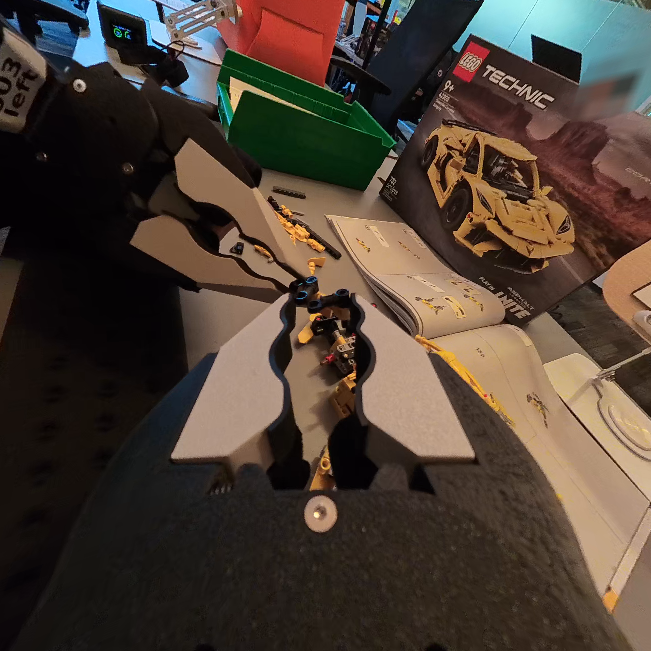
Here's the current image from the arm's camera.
Input: From where this photo was taken, how far away is the spot at pixel (239,477)? No need to be exact.
Output: 0.06 m.
Input: From where this photo was taken, how far away is the spot at pixel (303,224)? No need to be exact.
Output: 0.41 m.
Input: From where this photo was taken, how far away is the spot at pixel (201,146)? No need to be exact.
Output: 0.14 m.
Input: From where this photo was taken, how far away is the spot at pixel (101,166)? No need to be exact.
Output: 0.14 m.
Input: From where this photo was taken, how far away is the spot at pixel (496,231)? No need to be exact.
Output: 0.43 m.
